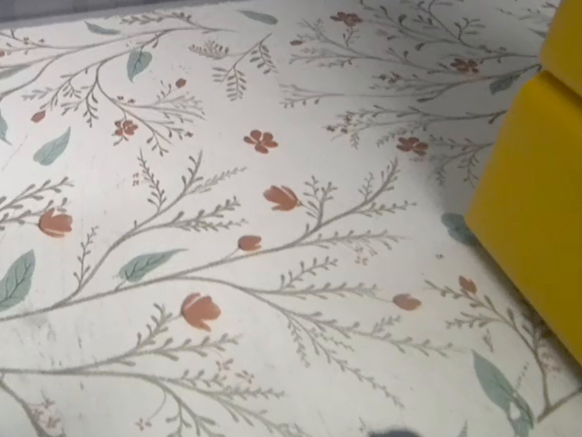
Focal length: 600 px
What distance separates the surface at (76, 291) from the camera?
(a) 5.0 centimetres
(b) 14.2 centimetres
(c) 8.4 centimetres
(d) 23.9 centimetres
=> d
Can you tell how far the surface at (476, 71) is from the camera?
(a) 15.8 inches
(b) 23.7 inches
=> a
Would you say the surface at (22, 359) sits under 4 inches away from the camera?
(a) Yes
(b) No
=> b
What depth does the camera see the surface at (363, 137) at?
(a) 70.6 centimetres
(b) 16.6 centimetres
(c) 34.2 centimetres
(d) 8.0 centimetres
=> c
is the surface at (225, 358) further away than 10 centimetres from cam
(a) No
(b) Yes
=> b
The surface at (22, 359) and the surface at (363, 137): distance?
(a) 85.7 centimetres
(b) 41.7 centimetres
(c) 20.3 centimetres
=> c
